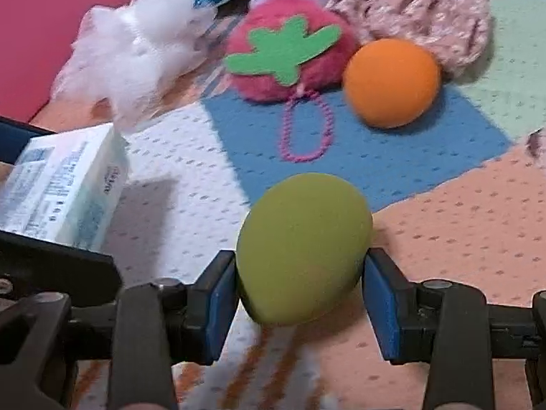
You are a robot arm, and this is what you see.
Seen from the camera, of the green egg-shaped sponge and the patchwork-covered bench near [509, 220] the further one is the patchwork-covered bench.
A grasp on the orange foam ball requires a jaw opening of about 44 millimetres.
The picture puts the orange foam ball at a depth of 233 millimetres.
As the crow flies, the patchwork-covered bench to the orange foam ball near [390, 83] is 79 millimetres.
